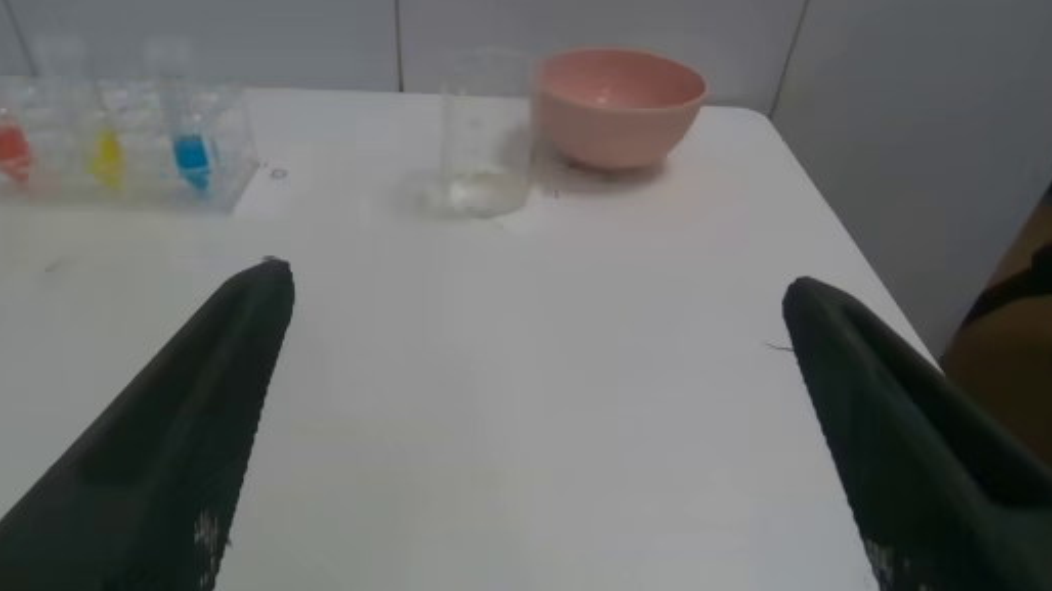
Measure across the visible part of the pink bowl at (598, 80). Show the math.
True size ≈ 12.6 cm
Edges: (539, 109), (698, 109)
Apparent size = 698 - 539 = 159 px
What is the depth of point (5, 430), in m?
0.350
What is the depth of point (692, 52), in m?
0.677
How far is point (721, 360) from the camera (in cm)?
40.1
